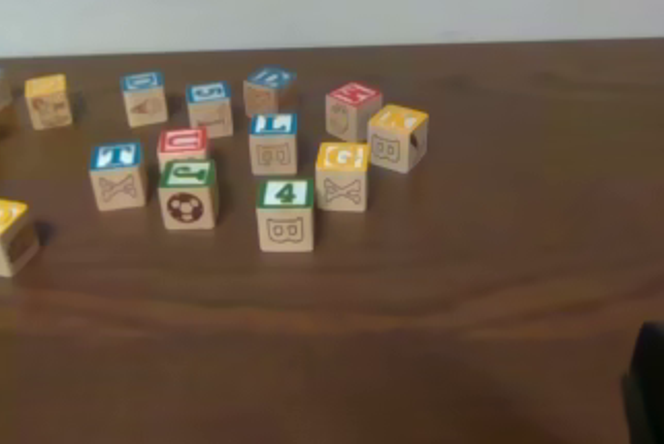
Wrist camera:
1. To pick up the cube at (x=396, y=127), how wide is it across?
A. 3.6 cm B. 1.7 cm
A
